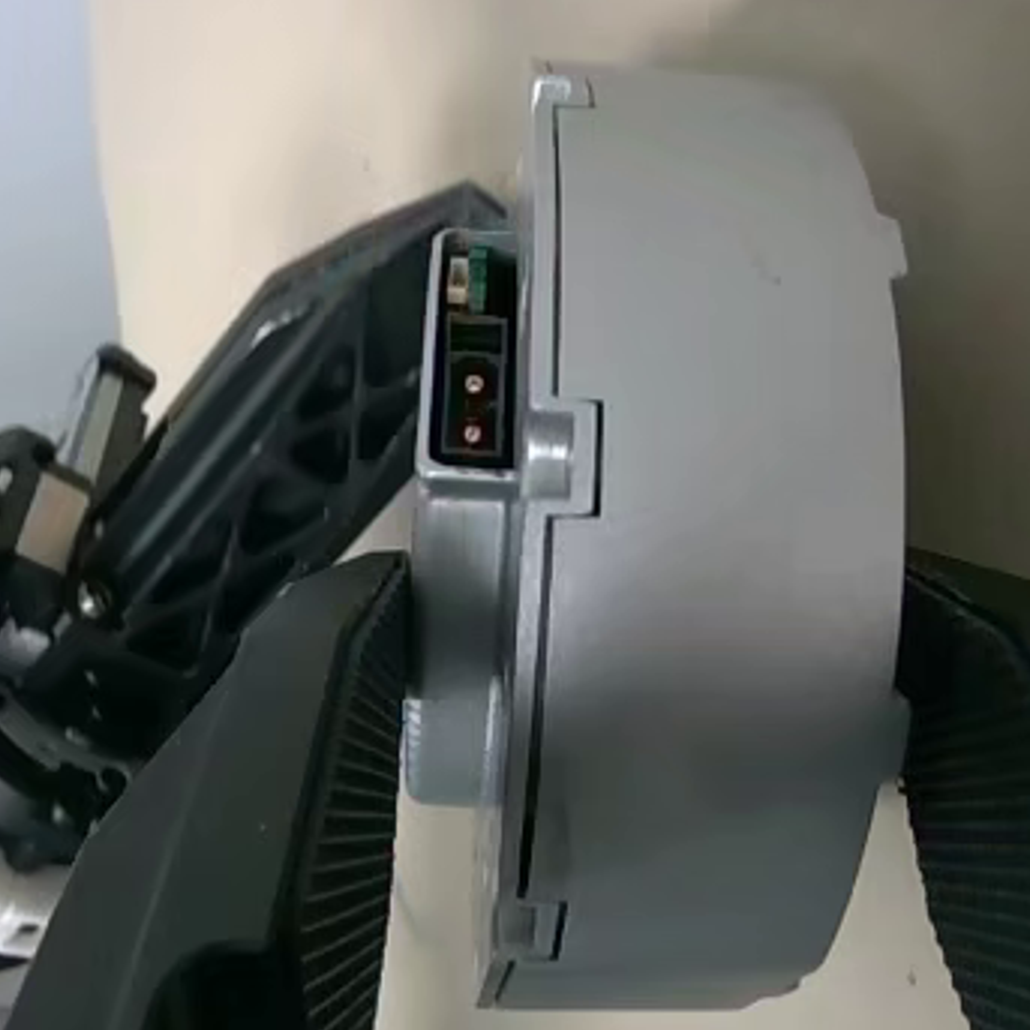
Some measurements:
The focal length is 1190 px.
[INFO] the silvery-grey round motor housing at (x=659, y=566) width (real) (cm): 3.6
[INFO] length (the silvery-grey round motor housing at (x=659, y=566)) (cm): 7.7
